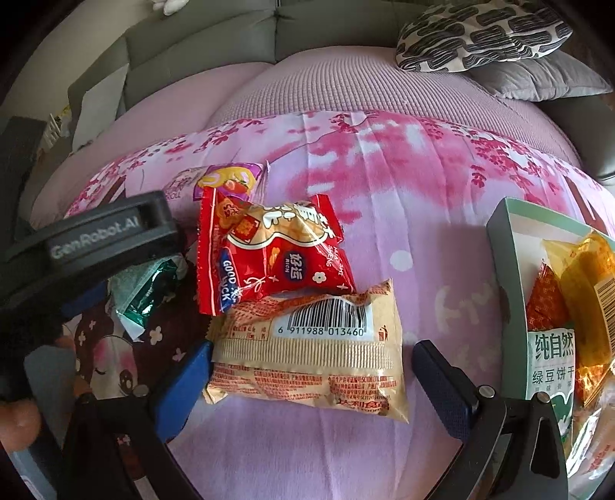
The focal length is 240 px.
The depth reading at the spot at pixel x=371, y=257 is 13.2 cm.
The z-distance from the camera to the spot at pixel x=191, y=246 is 15.5 cm.
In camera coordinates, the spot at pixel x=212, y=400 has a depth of 10.0 cm.
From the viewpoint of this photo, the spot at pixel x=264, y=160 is 18.6 cm away.
